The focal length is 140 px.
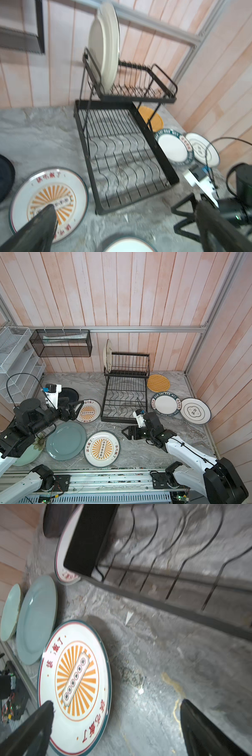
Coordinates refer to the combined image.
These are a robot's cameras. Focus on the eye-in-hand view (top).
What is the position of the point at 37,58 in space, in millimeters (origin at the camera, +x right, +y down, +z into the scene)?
(-305, -217, 493)

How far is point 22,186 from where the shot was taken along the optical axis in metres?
0.360

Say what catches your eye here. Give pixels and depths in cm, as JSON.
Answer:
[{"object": "cream plate", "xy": [103, 45], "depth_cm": 30.5}]

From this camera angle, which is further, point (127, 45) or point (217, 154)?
point (217, 154)

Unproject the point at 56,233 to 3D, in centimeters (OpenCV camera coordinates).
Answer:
(-16.3, 23.6, 32.6)

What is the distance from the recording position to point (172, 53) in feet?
2.526

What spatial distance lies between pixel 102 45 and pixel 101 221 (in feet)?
1.359

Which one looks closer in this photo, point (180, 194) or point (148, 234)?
point (148, 234)

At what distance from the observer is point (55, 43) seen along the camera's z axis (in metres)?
0.491

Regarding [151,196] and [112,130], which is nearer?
[151,196]

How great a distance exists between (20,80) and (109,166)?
1.408 feet

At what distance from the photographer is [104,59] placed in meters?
0.313

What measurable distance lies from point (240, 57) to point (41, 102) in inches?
35.34

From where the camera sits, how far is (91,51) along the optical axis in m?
0.392

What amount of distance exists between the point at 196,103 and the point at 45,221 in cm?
89.9

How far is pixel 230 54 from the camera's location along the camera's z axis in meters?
0.679

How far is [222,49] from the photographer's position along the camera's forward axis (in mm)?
701

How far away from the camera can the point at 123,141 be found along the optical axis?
0.604m
